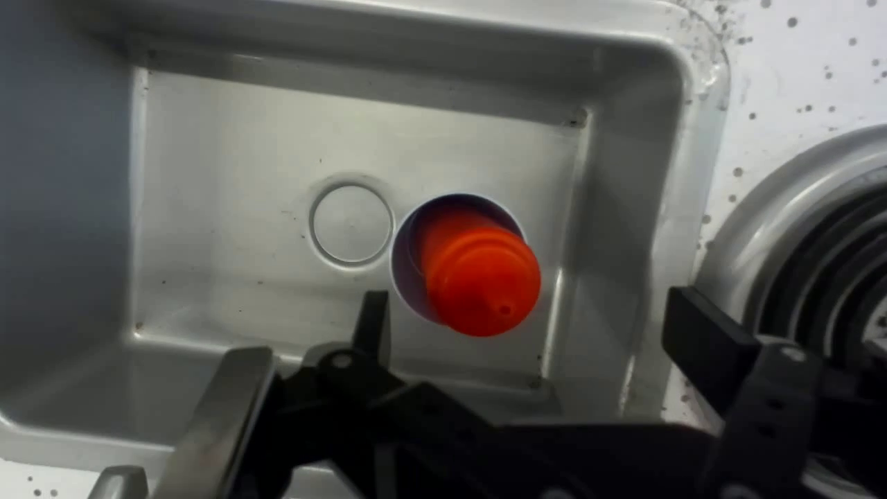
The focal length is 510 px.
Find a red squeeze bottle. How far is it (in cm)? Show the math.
Location: (479, 265)
Edges: (425, 281), (533, 253)
Size in pixels = sqrt((533 - 425)^2 + (281 - 253)^2) = 112 px
Physical size: about 3.3 cm
Distance = focal length * physical size / size in pixels = 510 * 3.3 / 112 = 15.0 cm
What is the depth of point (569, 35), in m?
0.164
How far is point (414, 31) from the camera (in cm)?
17.8
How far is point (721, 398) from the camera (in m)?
0.131
